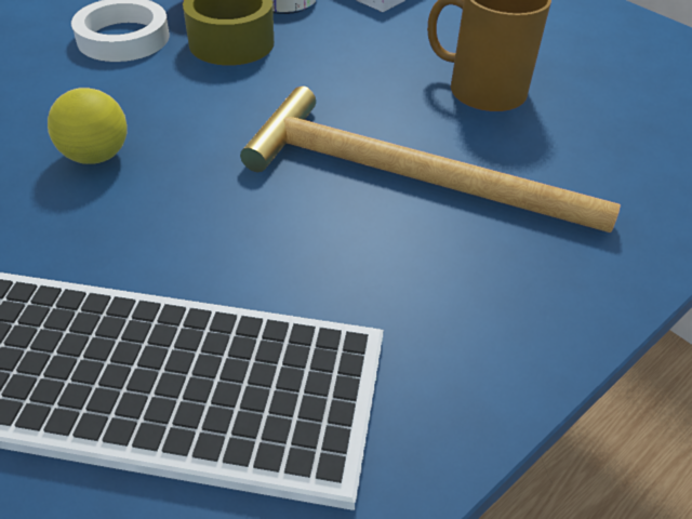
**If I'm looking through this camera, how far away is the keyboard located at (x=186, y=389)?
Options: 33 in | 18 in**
18 in

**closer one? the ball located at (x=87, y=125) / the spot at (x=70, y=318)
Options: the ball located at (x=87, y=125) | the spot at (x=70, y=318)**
the spot at (x=70, y=318)

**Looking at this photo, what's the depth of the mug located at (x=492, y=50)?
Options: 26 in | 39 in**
26 in

